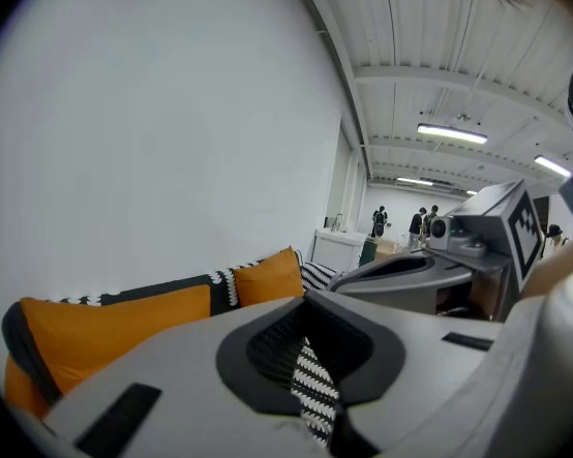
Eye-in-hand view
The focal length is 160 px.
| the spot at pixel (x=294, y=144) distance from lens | 980 mm. |
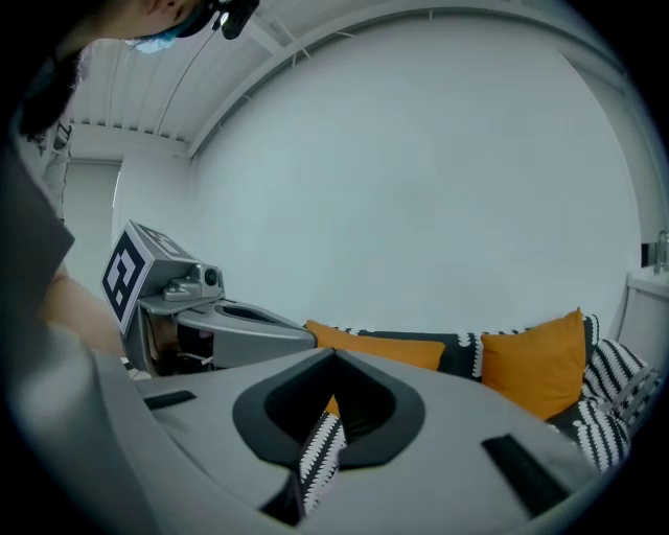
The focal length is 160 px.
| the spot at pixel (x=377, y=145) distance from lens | 588 mm. |
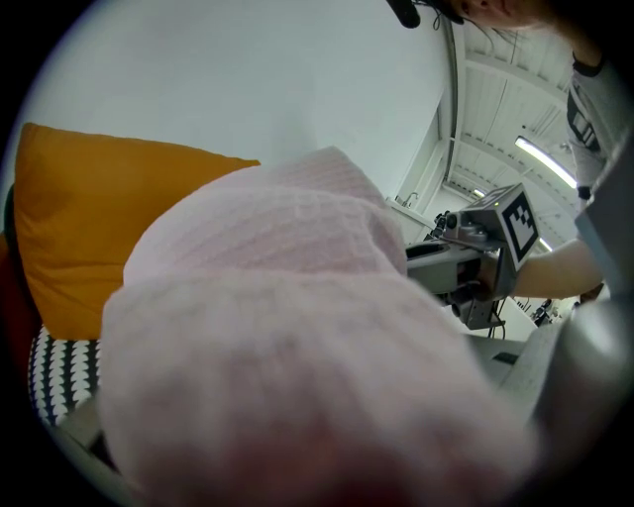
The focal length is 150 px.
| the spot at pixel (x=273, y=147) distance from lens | 406 mm. |
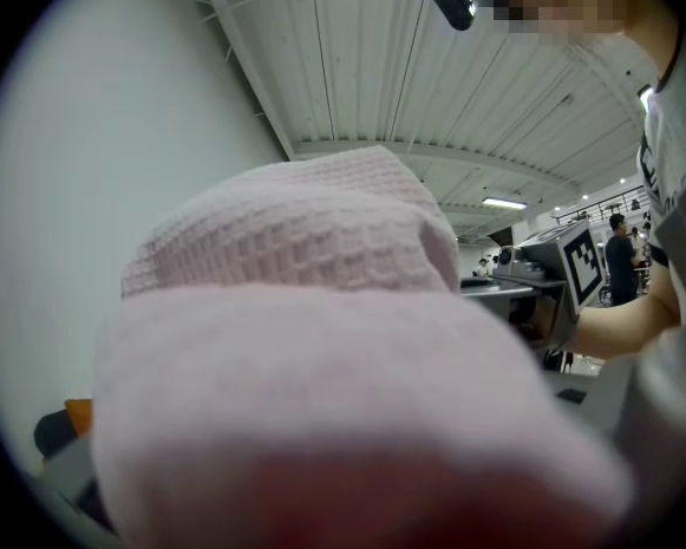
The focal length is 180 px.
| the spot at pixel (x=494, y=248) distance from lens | 2817 mm. |
